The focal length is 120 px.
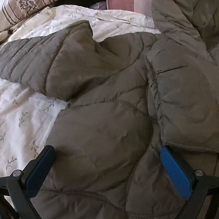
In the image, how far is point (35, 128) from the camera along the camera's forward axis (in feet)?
0.479

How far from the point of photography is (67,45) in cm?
14.5

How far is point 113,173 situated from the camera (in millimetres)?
93

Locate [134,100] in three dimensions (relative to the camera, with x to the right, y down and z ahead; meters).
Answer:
(0.027, -0.010, 0.130)

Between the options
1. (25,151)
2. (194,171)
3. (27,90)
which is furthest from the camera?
(27,90)

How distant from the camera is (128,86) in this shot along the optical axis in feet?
0.461

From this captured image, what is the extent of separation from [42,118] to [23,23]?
458mm

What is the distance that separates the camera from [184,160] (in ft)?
0.244

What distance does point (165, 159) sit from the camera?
0.090 metres

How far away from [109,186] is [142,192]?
0.028 meters

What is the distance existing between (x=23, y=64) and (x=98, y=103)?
180mm

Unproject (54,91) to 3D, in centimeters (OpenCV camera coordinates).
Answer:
(-6.5, -2.1, 13.6)

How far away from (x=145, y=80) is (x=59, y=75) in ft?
0.344

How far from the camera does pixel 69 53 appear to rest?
14.1 cm

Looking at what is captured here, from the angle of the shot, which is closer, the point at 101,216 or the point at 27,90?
the point at 101,216

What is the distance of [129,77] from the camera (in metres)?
0.148

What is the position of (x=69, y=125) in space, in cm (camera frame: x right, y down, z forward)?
(-4.0, 1.6, 11.9)

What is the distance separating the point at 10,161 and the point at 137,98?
0.611ft

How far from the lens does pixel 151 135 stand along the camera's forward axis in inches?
4.36

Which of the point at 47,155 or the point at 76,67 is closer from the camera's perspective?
the point at 47,155

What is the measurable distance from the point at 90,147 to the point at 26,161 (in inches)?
3.75

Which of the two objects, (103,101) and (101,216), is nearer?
(101,216)

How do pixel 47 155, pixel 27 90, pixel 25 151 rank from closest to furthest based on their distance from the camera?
pixel 47 155 < pixel 25 151 < pixel 27 90
